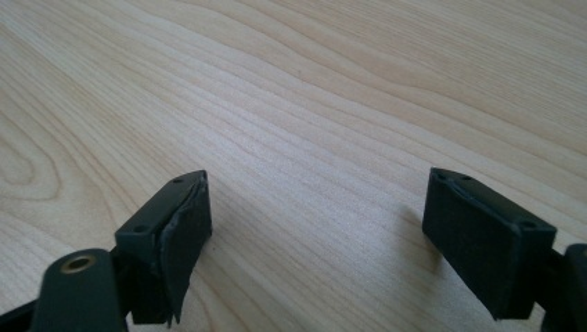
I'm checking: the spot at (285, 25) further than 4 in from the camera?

yep

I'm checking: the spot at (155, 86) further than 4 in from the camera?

yep

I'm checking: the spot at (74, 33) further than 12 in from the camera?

nope

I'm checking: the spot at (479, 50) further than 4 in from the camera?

yep

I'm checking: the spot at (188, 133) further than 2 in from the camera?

yep

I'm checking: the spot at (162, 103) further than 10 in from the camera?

nope

